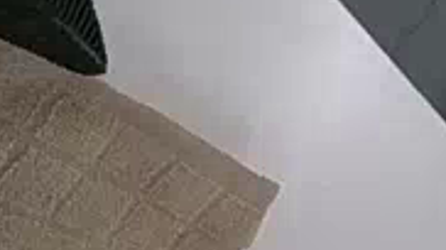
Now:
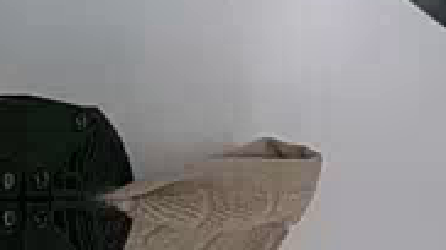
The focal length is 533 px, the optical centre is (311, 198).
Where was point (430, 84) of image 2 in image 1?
[425, 170]
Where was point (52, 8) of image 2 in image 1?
[139, 37]
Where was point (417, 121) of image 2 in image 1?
[407, 199]
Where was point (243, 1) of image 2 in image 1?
[287, 66]
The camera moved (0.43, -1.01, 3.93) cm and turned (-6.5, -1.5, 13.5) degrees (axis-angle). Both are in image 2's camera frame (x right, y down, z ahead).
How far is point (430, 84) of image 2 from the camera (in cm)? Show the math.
Same point in image 1: (425, 170)
Lens distortion: small
With the camera's turn undone = (425, 170) rotated by (6.5, 1.5, -13.5) degrees = (424, 81)
Shift in x = 424 - 430 = -6 px, too small to triangulate
Estimated depth ≈ 34.1 cm
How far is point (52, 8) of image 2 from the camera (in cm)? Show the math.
Same point in image 1: (139, 37)
Lens distortion: small
With the camera's turn undone = (139, 37) rotated by (6.5, 1.5, -13.5) degrees = (107, 16)
Shift in x = 107 - 52 = 55 px
Pixels from centre = 107 - 311 = -204 px
Depth = (focal length × move right - pixels from centre × move ahead) / shift = (533 × 0.43 - (-204) × 3.93) / 55 = (229.19 - (-801.72)) / 55 = 1030.91 / 55 = 18.7 cm
